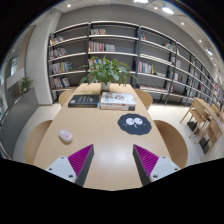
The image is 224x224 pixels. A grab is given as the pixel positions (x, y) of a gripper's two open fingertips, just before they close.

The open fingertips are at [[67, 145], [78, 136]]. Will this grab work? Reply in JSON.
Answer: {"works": false, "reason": "slips"}

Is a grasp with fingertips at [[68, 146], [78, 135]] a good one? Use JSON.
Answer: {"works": false, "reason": "slips"}

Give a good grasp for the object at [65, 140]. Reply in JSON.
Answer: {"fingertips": [[60, 141], [71, 132]]}

